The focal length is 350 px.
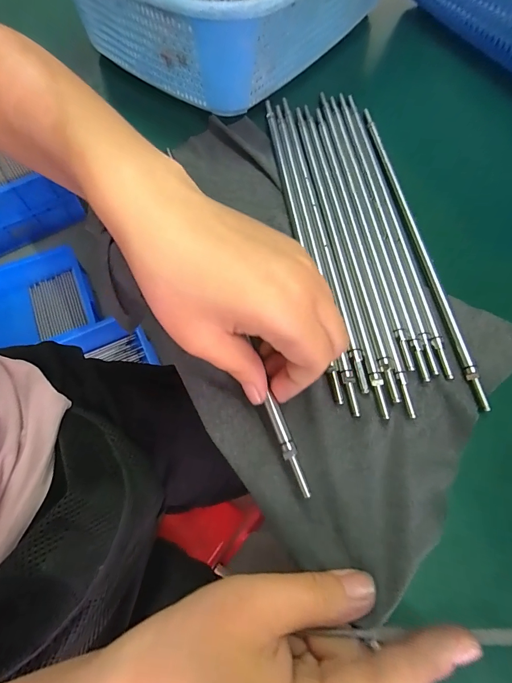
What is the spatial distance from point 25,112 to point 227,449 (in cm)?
20.1

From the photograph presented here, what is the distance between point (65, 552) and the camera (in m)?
0.252

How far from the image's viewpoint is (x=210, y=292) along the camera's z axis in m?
0.138

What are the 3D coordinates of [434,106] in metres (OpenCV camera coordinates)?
(0.223, -0.293, 0.431)

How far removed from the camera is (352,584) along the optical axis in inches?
6.28

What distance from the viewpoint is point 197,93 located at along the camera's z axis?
300mm

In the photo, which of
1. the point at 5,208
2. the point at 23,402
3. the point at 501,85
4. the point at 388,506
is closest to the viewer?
the point at 388,506

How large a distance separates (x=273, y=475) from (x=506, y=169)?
464 mm

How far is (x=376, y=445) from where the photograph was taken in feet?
0.638

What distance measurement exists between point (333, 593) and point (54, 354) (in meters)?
0.359

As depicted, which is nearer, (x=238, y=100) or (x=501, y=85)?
(x=238, y=100)

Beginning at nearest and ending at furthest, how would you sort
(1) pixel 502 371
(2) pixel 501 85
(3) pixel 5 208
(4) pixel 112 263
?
1. (1) pixel 502 371
2. (4) pixel 112 263
3. (2) pixel 501 85
4. (3) pixel 5 208

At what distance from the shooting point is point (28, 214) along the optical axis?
39.45 inches

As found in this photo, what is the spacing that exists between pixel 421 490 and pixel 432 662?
7.2 cm

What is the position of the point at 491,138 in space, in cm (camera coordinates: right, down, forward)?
(27.6, -23.8, 40.5)

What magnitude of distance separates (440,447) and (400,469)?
2.9 centimetres

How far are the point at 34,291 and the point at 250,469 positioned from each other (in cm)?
106.3

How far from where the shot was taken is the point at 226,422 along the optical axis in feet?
0.637

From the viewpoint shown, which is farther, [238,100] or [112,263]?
[238,100]

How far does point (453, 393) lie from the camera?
0.672 feet

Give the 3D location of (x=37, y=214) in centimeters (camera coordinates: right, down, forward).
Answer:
(-63.7, -37.0, 100.7)

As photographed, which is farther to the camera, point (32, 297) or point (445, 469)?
point (32, 297)

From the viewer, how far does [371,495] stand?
18.1 cm
